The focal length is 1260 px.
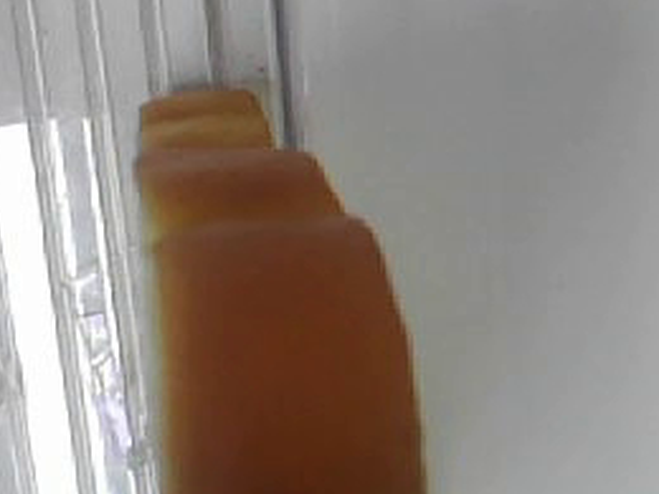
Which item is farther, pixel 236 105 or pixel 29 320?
pixel 29 320

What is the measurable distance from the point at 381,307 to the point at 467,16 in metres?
0.132

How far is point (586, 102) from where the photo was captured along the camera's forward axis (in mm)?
219

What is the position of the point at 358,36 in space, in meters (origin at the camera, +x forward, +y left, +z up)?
(0.219, -0.005, 0.036)

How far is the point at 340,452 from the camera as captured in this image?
0.089m

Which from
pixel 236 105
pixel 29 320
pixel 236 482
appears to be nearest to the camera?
pixel 236 482

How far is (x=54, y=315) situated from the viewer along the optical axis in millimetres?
231

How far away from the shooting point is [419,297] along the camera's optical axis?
22.7 cm

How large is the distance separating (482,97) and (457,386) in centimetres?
5.2

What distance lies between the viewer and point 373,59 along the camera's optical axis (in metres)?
0.220

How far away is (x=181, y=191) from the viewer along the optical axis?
117mm

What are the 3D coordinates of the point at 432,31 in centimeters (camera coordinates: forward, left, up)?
(21.8, -1.7, 3.6)

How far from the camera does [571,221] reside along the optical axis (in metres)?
0.223

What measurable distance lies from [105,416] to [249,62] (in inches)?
2.79

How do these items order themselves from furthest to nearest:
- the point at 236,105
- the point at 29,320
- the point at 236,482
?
the point at 29,320
the point at 236,105
the point at 236,482

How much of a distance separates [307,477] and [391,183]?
0.138 m

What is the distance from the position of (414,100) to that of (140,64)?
0.157 ft

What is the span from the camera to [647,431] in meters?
0.230

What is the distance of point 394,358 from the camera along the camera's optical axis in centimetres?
9.3

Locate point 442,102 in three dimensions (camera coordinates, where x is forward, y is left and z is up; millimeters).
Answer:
(220, -19, 25)

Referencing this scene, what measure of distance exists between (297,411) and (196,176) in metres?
0.037

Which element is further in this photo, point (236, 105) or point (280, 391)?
point (236, 105)
